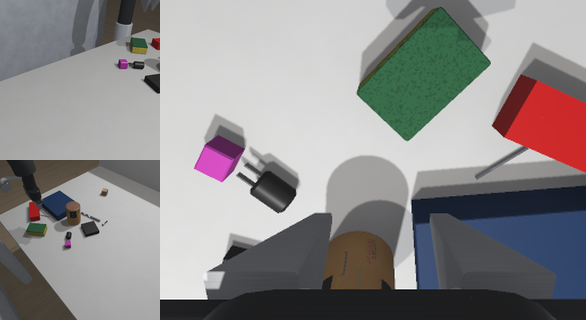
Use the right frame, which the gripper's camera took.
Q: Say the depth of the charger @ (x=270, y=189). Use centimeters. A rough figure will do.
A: about 30 centimeters
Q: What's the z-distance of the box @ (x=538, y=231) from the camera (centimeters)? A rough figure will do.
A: about 29 centimeters
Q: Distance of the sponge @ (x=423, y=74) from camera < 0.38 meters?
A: yep
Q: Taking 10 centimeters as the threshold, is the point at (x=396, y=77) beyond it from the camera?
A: yep
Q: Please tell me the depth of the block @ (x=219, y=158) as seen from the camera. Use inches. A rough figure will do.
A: about 11 inches
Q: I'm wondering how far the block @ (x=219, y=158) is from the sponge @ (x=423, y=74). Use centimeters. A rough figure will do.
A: about 19 centimeters
